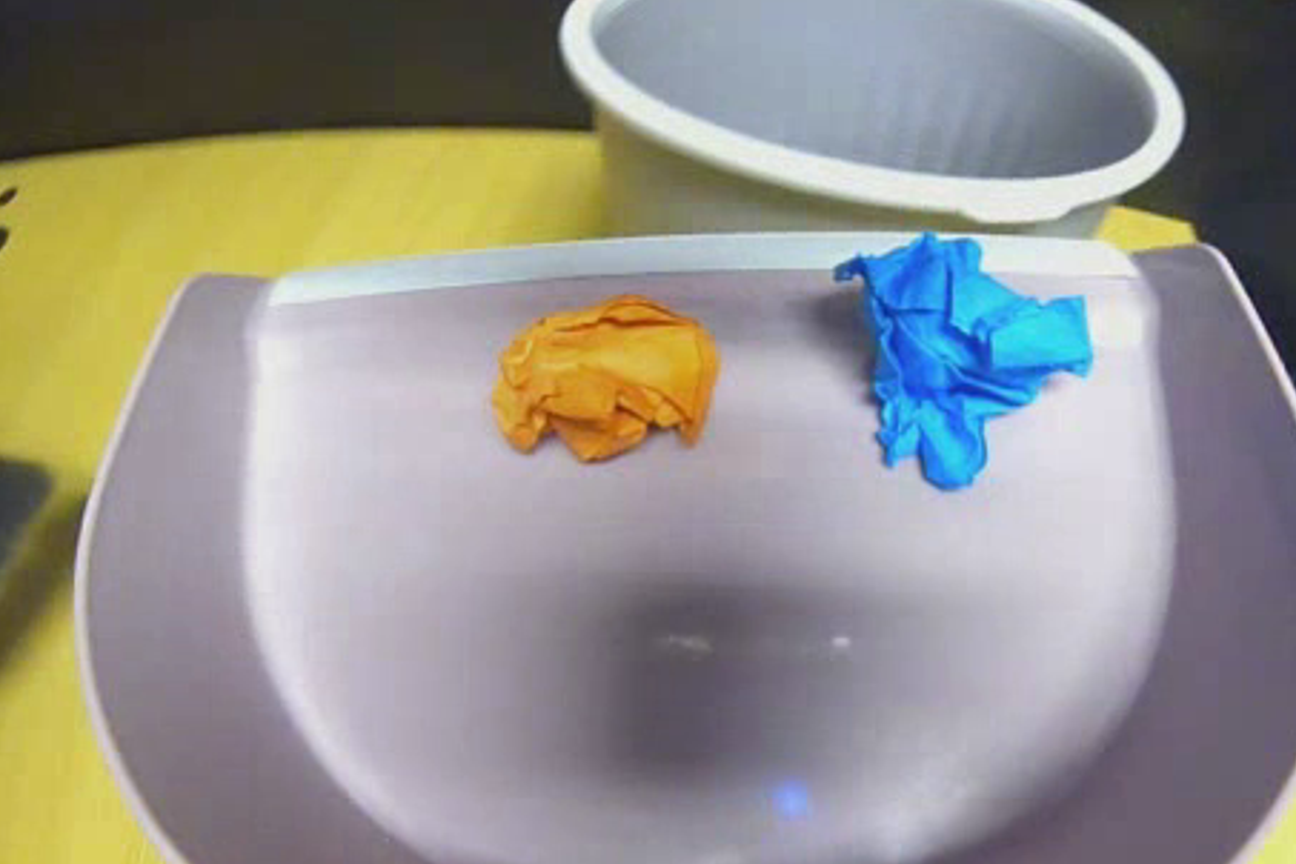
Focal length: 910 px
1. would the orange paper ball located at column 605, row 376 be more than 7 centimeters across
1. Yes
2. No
2
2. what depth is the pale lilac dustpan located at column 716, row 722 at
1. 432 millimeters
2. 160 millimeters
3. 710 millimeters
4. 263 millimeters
2
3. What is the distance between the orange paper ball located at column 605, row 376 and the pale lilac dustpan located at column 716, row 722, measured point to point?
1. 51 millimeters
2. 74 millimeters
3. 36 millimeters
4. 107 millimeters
2
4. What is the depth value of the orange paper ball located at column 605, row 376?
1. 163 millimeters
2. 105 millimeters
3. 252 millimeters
1
